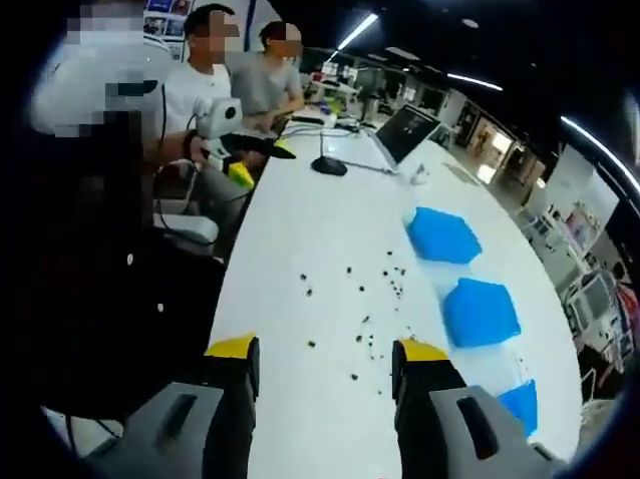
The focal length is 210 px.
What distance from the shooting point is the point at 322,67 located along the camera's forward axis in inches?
160.21

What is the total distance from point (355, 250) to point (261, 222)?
0.587 feet

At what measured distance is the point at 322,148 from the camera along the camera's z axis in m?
0.68

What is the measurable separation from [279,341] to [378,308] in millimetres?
155

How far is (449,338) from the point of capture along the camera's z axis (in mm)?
280

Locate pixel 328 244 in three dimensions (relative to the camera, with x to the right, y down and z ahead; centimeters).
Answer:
(1.5, 0.8, 37.7)

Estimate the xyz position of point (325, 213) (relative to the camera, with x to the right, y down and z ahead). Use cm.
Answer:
(1.1, -5.3, 43.6)

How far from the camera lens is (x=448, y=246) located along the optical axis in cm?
37.1

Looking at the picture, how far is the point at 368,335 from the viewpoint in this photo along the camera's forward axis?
0.881 ft

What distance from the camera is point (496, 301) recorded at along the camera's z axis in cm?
31.3

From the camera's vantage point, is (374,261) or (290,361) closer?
(290,361)

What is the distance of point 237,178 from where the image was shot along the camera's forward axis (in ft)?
0.91

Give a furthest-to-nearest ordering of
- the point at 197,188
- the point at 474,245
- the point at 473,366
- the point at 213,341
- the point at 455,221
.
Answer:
the point at 197,188
the point at 455,221
the point at 474,245
the point at 473,366
the point at 213,341

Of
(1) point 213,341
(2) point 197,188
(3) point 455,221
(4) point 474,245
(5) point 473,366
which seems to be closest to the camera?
(1) point 213,341

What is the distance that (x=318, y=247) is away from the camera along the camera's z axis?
14.46 inches

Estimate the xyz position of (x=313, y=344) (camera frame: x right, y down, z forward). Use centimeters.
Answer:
(-0.9, 13.3, 24.6)

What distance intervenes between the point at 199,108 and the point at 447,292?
1.866 ft

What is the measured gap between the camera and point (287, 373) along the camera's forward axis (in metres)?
0.21

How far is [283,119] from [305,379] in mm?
1131

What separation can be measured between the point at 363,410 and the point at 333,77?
5872mm

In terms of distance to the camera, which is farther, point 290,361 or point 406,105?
point 406,105

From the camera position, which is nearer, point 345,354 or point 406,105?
point 345,354

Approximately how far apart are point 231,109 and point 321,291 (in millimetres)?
331
